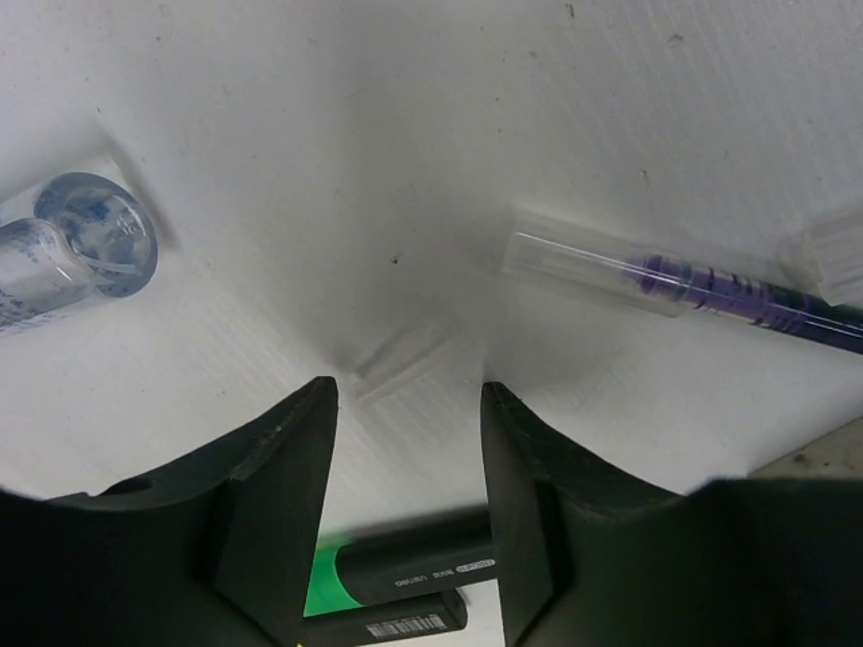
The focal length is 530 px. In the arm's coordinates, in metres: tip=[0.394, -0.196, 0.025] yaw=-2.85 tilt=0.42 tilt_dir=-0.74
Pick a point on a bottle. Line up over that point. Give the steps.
Bottle: at (85, 245)
Going straight down, the gripper lands at: (410, 382)
Offset right in the picture ≈ -0.072 m
Offset up in the picture ≈ 0.046 m
Picture right, in the arm's axes = (cos(yaw), sin(yaw)) = (cos(-2.85), sin(-2.85)) = (-0.958, -0.287)
Picture up, in the arm's axes = (-sin(yaw), cos(yaw)) = (0.287, -0.958)
Move = offset right · picture right + offset up · picture up = -0.072 · (-0.958, -0.287) + 0.046 · (0.287, -0.958) = (0.082, -0.023) m
New position = tip + move = (0.394, -0.196) + (0.082, -0.023) = (0.476, -0.219) m
Length of the move = √(0.082² + (-0.023)²) = 0.085 m
Lined up already (within 0.02 m)? 0.085 ≥ 0.02, so no
